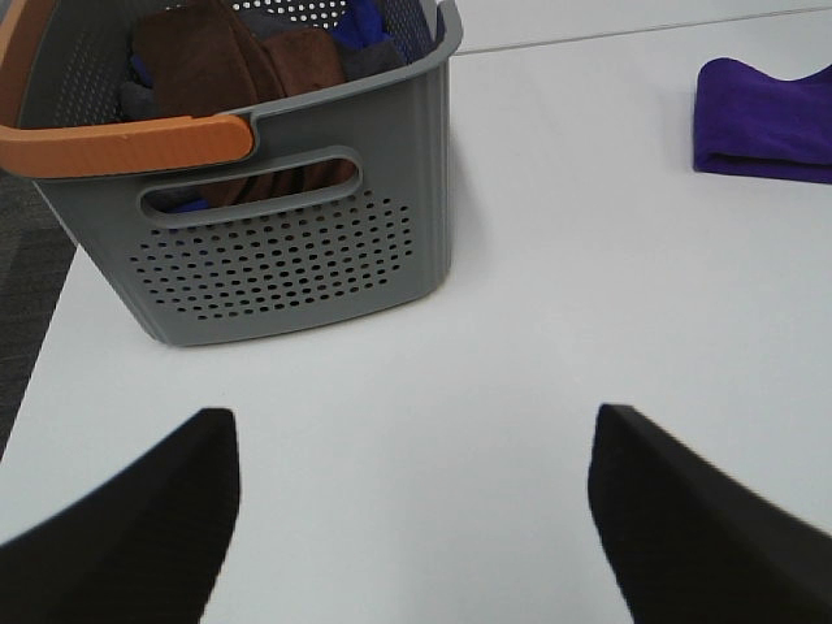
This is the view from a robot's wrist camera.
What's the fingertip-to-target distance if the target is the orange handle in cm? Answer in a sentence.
Measured from the fingertips, the orange handle is 26.9 cm away.
